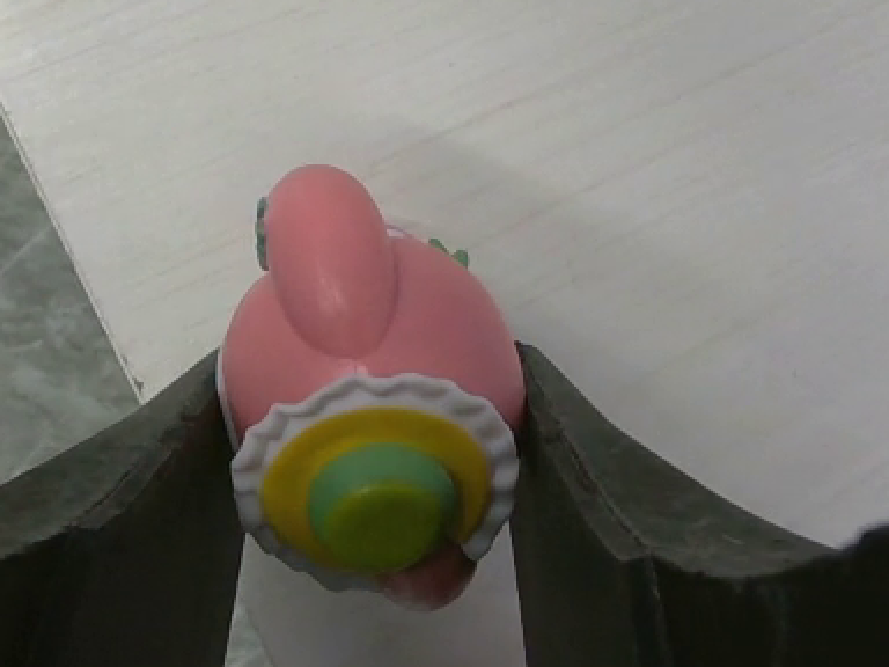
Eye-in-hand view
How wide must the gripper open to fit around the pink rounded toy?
approx. 0.039 m

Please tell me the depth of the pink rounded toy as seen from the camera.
approx. 0.106 m

